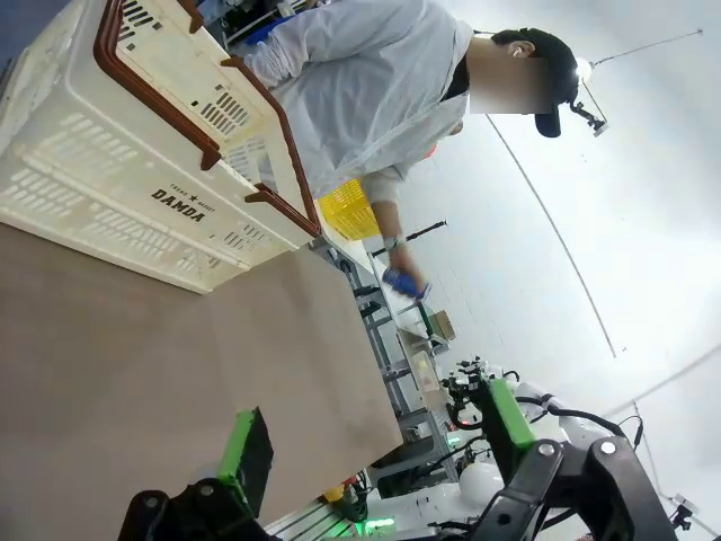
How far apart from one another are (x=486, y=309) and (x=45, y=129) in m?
4.474

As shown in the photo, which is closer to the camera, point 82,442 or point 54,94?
point 54,94

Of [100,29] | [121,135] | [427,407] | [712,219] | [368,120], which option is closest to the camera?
[100,29]

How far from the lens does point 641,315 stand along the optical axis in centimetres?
362.8

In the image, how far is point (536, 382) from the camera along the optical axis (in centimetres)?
400.1

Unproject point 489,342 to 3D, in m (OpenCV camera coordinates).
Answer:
(1.382, 0.711, 4.304)

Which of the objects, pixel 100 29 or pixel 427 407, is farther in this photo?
pixel 427 407

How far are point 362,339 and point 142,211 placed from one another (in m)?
0.955

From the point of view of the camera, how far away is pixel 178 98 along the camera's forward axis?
50.5cm

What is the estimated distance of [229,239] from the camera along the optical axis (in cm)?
46.7

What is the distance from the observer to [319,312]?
1.008m

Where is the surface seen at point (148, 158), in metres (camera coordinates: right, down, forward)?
(-0.183, -0.101, 0.304)

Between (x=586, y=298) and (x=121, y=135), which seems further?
(x=586, y=298)

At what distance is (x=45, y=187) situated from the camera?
274 mm

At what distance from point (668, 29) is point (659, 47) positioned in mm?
373

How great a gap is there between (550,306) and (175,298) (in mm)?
4252

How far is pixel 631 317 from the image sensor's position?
12.066ft

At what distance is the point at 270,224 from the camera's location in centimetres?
46.9

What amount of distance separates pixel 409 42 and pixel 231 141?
47.3 centimetres

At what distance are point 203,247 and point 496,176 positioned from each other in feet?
15.076

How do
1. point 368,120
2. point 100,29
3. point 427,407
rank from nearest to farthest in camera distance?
point 100,29
point 368,120
point 427,407

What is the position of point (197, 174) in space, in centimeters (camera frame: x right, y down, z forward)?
(-15.2, -9.4, 34.5)

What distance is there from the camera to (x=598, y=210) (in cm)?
398.0
